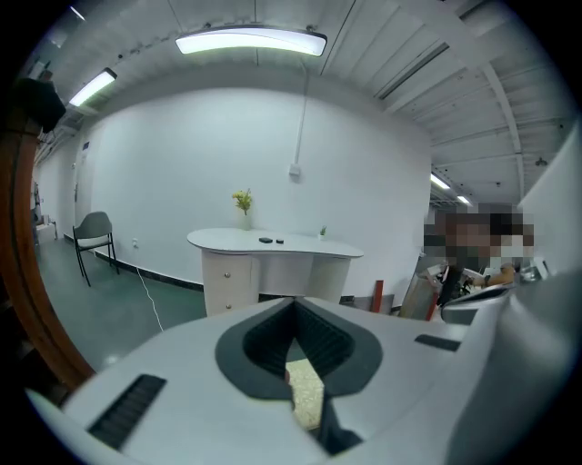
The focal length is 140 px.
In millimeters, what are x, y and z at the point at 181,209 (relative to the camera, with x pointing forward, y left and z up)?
(1093, 1064, 214)

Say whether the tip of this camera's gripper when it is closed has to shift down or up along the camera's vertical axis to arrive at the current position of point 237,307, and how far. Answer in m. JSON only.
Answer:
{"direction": "down", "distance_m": 0.422}

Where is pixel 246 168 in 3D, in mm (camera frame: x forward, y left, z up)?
(1129, 410, 567)

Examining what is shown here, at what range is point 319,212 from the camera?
4.214ft

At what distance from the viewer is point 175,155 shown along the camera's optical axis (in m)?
0.99

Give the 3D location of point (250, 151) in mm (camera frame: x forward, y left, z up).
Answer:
(1106, 381, 728)

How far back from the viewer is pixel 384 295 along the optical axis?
157.8cm

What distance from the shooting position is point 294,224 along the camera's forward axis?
127.2 cm

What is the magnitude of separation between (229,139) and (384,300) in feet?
8.60

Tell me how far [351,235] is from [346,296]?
745mm

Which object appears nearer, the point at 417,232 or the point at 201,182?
the point at 201,182

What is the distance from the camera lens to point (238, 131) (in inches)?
41.55

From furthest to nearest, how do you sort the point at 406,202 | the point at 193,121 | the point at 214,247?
1. the point at 406,202
2. the point at 193,121
3. the point at 214,247

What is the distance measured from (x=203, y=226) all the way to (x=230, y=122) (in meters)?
1.03

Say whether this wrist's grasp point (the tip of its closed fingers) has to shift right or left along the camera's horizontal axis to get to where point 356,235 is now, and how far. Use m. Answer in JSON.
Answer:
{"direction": "right", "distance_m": 0.672}

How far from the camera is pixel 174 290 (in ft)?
3.71

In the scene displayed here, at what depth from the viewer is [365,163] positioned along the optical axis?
4.151 feet

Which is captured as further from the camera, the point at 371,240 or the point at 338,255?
the point at 371,240

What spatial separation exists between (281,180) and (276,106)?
769 mm

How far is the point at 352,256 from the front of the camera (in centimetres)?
83.1

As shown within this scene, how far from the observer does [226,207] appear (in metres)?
1.16

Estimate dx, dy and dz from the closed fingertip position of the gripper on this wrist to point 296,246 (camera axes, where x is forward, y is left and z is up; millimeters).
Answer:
(748, -18, -41)

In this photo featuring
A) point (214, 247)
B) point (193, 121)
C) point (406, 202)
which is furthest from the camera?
point (406, 202)

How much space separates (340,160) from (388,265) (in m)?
1.40

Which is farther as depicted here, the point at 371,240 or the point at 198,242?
the point at 371,240

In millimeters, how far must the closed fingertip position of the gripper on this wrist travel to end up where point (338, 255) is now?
773

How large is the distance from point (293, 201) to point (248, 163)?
1.750 ft
